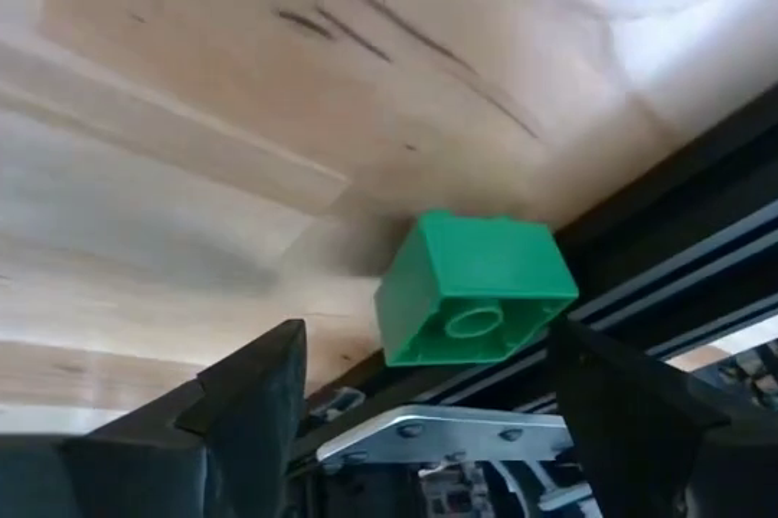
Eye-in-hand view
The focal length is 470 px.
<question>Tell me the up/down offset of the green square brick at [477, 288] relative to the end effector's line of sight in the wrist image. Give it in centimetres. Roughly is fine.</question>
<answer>up by 2</answer>
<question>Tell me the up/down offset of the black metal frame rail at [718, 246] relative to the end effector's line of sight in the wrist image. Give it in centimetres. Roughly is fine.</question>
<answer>up by 2</answer>
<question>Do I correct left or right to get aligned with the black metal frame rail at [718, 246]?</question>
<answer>right</answer>
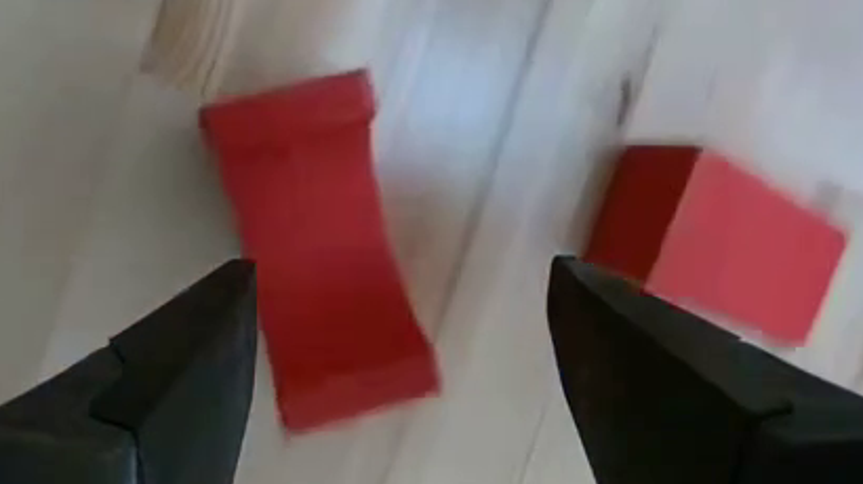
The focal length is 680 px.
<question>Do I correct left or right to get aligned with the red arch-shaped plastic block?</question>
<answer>left</answer>
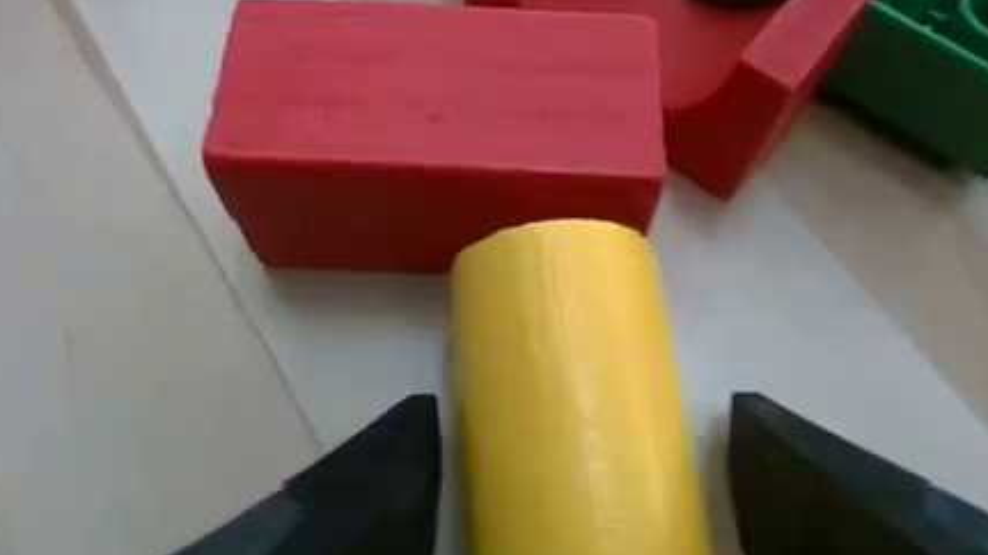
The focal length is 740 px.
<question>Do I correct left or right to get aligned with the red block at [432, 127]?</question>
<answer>left</answer>
